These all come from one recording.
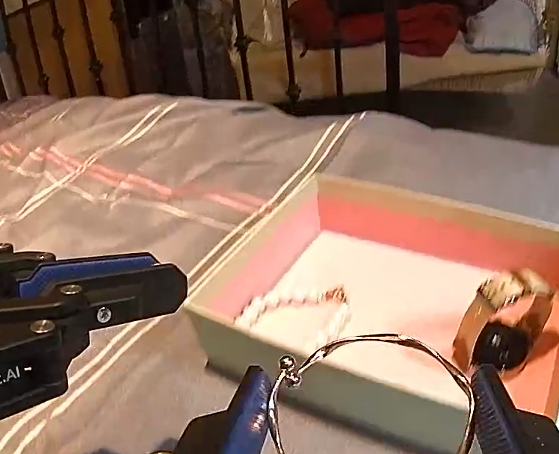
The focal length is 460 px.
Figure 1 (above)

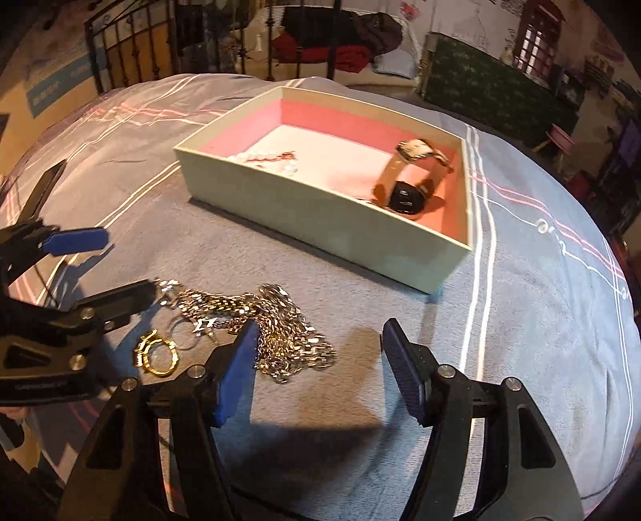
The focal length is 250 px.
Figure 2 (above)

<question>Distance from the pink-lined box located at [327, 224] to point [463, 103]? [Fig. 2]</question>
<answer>The Euclidean distance from point [463, 103] to the pink-lined box located at [327, 224] measures 248.3 cm.</answer>
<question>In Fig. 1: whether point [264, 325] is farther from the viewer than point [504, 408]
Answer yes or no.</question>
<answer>yes</answer>
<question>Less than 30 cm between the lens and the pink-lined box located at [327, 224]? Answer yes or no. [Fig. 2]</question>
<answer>yes</answer>
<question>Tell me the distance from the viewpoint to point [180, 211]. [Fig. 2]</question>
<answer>The camera is separated from point [180, 211] by 17.0 cm.</answer>
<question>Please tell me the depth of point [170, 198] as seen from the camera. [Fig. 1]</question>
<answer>From the lens, point [170, 198] is about 47.3 cm away.</answer>
